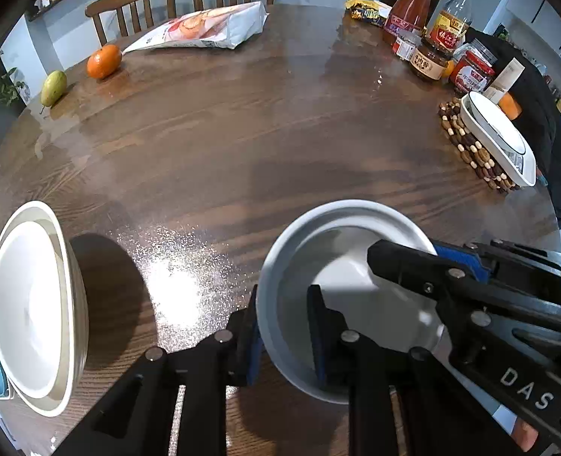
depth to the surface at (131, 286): 131 mm.
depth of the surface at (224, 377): 57 mm.
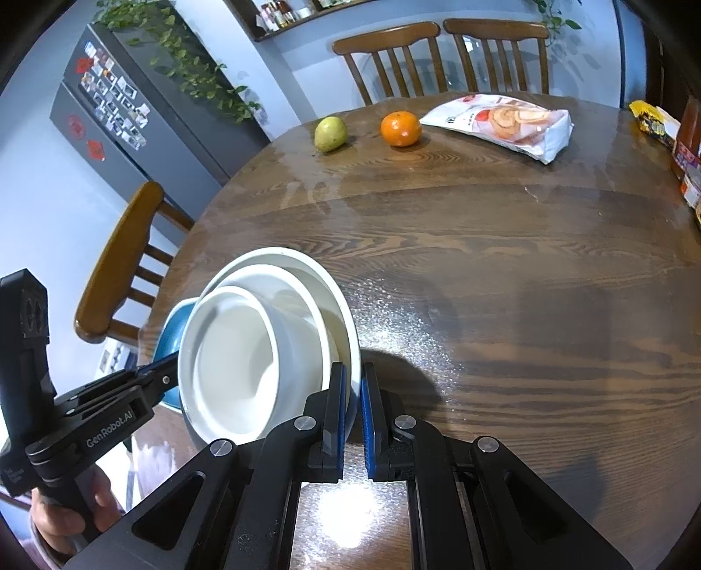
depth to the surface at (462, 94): 390 mm.
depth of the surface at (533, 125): 211 mm.
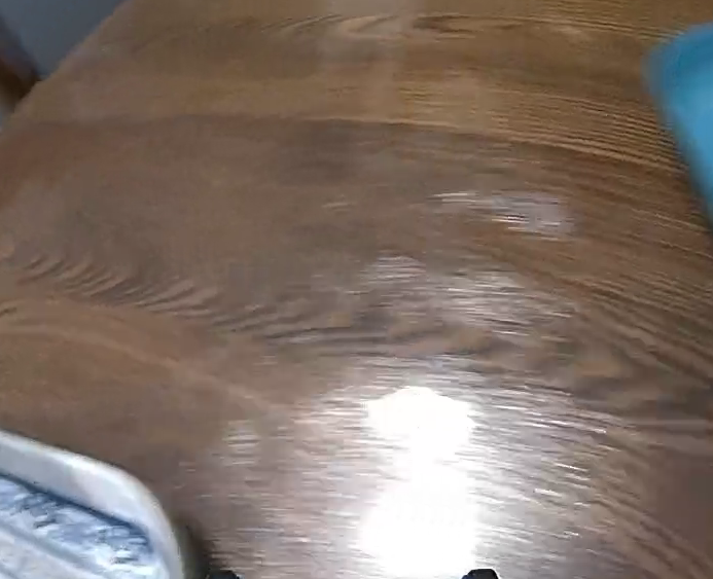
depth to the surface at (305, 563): 163 mm.
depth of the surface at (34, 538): 183 mm.
